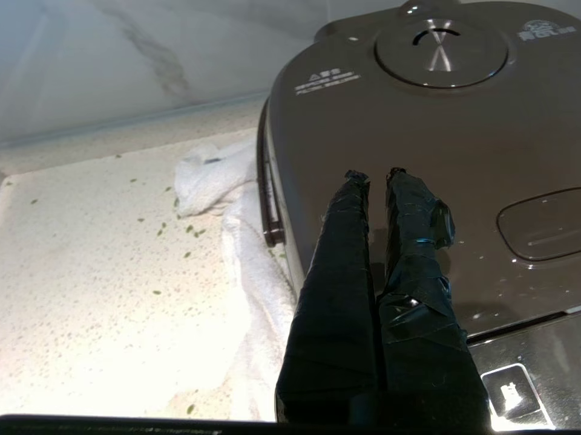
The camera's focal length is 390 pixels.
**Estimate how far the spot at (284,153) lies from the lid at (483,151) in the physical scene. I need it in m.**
0.115m

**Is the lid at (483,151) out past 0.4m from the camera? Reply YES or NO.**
NO

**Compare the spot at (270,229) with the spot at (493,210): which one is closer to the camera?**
the spot at (493,210)

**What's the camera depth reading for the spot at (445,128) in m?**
0.229m

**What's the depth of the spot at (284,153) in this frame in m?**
0.245m

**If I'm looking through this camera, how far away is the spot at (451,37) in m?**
0.259m

